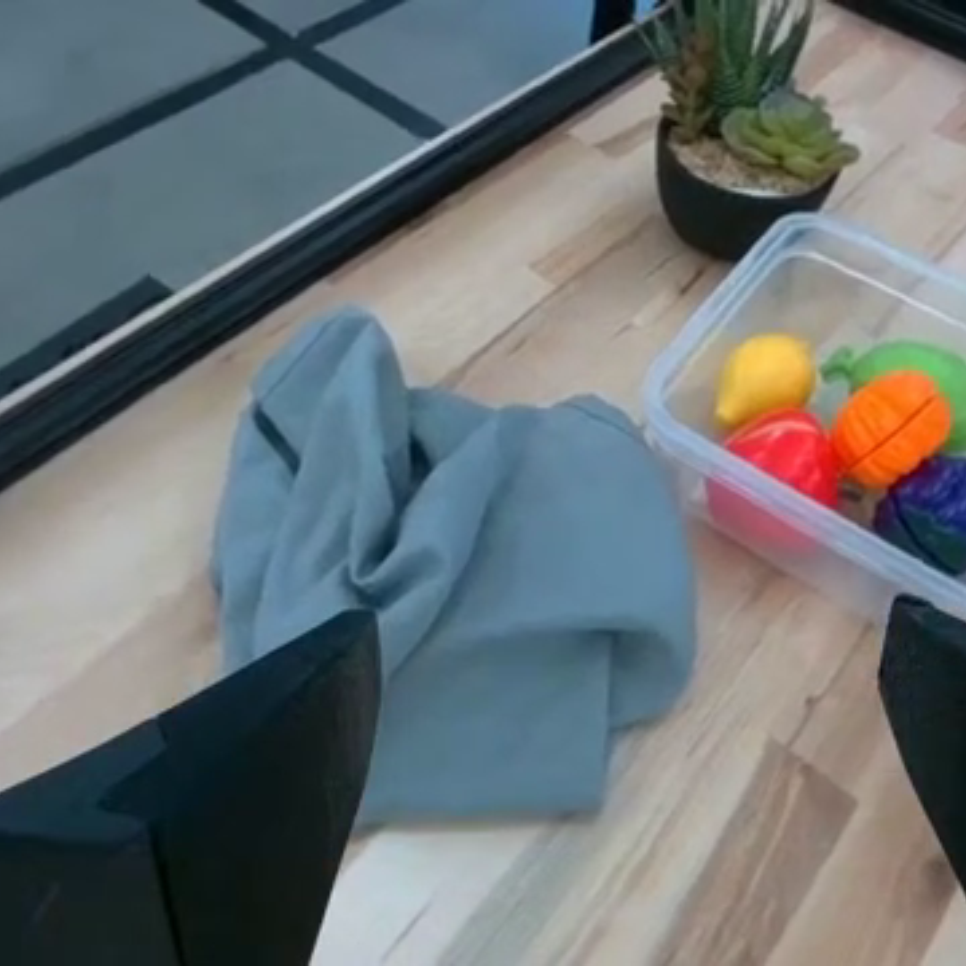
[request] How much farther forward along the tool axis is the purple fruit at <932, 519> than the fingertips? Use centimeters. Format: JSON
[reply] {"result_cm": 23.8}
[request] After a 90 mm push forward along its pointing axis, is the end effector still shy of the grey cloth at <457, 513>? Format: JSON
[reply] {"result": true}
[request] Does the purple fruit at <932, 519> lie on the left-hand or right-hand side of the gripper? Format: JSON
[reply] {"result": "right"}
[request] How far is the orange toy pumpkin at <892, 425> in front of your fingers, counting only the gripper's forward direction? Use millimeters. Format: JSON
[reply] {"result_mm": 259}
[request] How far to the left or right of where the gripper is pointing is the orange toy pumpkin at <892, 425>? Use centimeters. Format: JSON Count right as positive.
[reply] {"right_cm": 13.6}
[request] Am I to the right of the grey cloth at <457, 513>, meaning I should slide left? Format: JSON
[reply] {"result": true}
